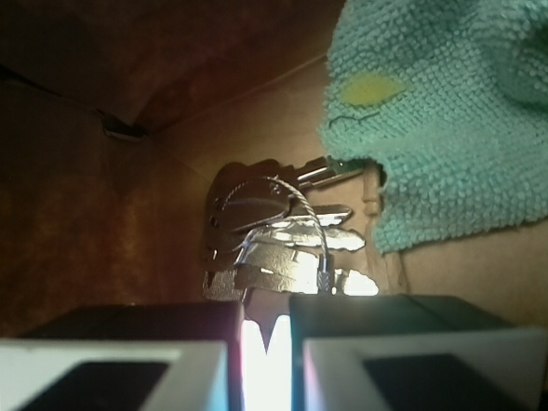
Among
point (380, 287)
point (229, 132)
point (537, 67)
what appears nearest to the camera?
point (537, 67)

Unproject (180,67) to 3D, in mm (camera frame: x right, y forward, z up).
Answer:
(-34, 110, 51)

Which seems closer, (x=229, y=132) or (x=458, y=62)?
(x=458, y=62)

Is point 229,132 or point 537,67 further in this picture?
point 229,132

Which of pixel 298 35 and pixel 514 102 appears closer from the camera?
pixel 514 102

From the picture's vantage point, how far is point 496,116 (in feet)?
0.265

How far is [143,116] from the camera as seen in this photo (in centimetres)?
11.3

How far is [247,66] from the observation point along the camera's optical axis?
11.4 centimetres

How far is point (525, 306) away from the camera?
75 millimetres

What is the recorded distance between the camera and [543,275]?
74mm

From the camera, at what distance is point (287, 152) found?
104 millimetres

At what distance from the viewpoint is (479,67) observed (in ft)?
0.268

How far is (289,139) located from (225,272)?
0.168 ft

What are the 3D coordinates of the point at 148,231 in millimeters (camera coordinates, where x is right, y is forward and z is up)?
(-47, 113, -10)

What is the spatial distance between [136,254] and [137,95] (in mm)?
57

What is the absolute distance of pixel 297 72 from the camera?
0.349 feet

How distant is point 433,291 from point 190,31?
110mm

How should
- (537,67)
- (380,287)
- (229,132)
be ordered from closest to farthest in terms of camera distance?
1. (537,67)
2. (380,287)
3. (229,132)

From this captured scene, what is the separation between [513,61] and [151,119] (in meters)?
0.114

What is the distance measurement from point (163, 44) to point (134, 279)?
0.082 metres

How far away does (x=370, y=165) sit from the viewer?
0.298 ft

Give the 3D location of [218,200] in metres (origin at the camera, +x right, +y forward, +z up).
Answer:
(-0.020, 0.112, 0.002)

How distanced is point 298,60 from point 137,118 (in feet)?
0.205
